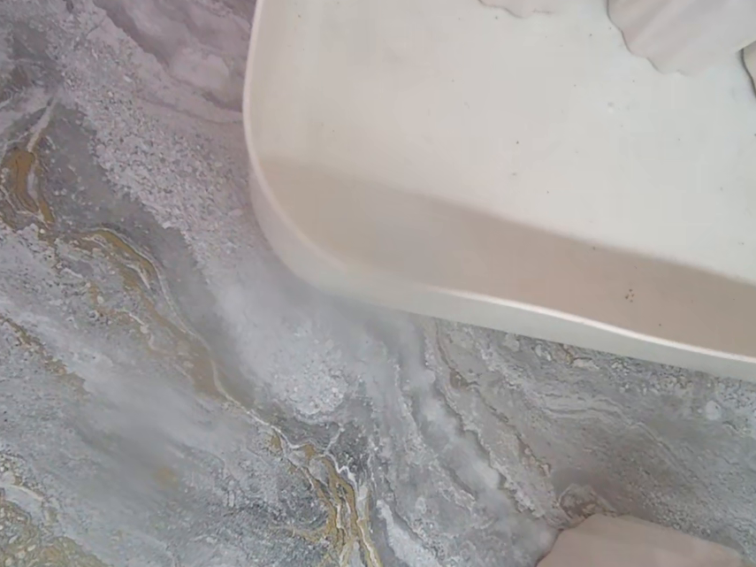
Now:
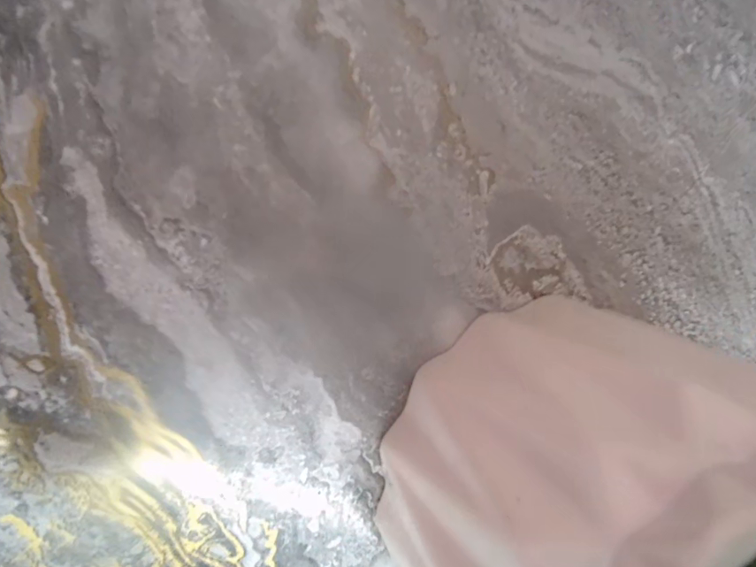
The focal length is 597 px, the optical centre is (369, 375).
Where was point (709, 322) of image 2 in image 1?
[689, 508]
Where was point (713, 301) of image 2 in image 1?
[686, 497]
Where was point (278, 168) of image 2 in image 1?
[457, 487]
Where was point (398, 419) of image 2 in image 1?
out of view
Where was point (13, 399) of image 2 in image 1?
out of view
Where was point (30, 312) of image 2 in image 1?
out of view
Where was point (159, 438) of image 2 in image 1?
out of view
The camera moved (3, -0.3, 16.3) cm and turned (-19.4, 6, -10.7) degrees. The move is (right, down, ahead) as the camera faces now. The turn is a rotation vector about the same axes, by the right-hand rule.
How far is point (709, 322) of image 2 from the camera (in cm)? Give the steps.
Same point in image 1: (689, 508)
Lens distortion: small, but non-square pixels can throw off triangulation
Depth ≈ 17.8 cm
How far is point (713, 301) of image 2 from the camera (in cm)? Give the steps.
Same point in image 1: (686, 497)
Lens distortion: small, but non-square pixels can throw off triangulation
Depth ≈ 17.5 cm
